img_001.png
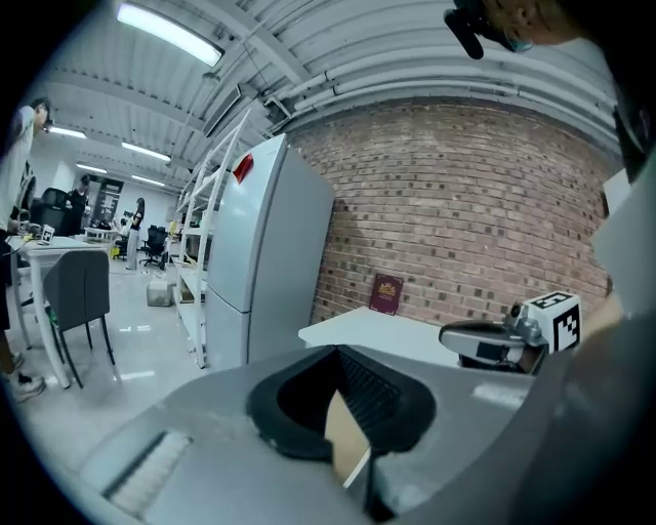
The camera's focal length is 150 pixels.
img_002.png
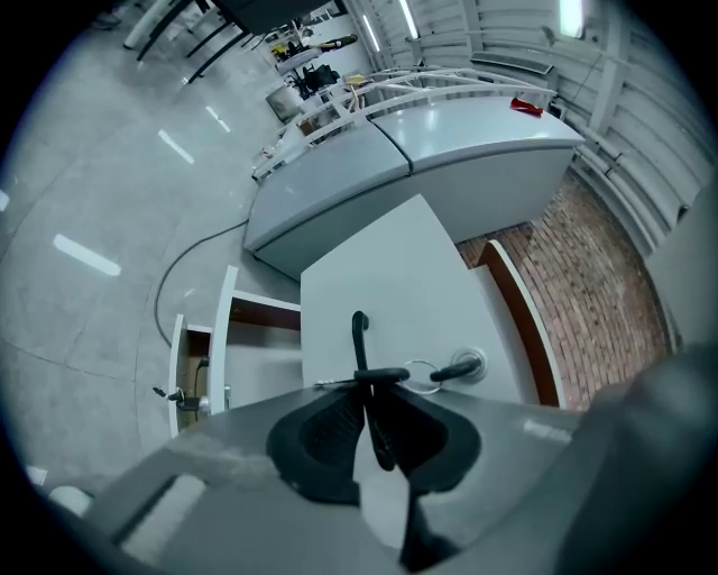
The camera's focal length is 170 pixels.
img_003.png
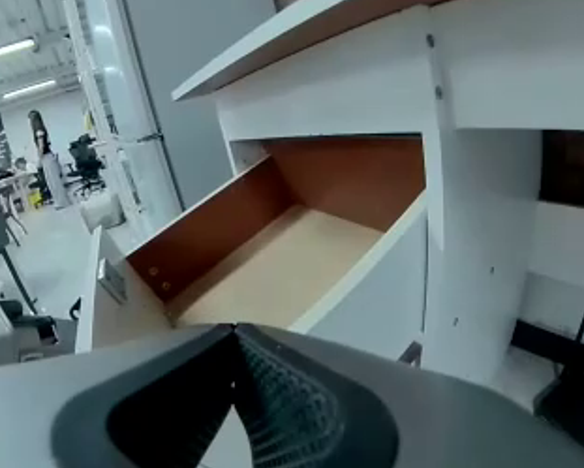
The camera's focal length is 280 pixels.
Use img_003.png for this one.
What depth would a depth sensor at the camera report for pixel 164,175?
26.4in

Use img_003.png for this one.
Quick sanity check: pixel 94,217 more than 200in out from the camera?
no

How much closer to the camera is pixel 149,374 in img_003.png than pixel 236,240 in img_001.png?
22.7in

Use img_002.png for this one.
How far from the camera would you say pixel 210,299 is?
15.9in

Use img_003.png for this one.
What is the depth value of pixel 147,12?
20.1in

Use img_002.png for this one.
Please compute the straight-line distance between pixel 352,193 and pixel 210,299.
21.2in

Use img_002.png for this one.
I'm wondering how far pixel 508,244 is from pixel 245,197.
54.7in

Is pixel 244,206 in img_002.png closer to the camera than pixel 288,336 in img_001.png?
yes

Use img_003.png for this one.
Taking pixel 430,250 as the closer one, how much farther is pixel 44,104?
105.5in

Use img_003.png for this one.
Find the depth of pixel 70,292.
50.2in

